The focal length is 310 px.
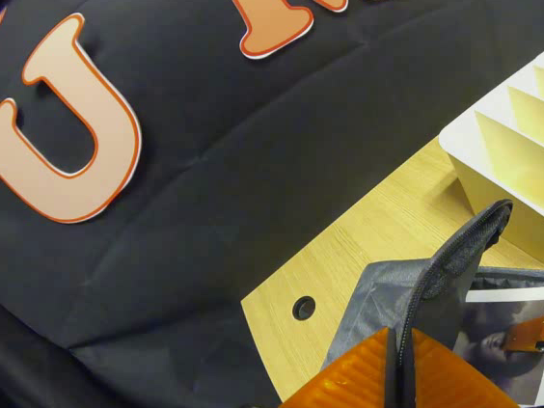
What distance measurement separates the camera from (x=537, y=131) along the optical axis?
13.14 inches

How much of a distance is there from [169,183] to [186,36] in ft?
0.864

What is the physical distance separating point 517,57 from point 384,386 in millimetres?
778

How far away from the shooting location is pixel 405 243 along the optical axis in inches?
20.49

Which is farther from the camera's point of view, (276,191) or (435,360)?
(276,191)

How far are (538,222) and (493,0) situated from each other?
0.510 metres

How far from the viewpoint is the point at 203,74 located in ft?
1.369

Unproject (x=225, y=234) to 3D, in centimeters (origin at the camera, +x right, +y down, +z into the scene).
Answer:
(-9.6, 6.7, 61.3)

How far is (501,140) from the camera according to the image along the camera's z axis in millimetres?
336

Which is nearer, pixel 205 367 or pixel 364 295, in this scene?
pixel 364 295

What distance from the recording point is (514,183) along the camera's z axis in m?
0.369

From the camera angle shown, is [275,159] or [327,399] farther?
[275,159]

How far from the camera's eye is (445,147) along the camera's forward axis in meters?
0.356

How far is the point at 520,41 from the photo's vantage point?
42.9 centimetres

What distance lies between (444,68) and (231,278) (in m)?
0.676

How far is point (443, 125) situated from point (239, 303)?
2.238 feet

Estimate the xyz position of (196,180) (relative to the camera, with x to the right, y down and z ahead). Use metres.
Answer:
(-0.134, -0.044, 0.524)

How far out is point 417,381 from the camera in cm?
8.2

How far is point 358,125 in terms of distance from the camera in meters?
0.542

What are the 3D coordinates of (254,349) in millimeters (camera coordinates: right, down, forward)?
(-80, 427, 743)

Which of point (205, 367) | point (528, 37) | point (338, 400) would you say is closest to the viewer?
point (338, 400)

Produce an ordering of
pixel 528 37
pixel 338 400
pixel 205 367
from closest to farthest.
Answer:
pixel 338 400, pixel 528 37, pixel 205 367

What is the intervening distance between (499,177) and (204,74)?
1.667 feet
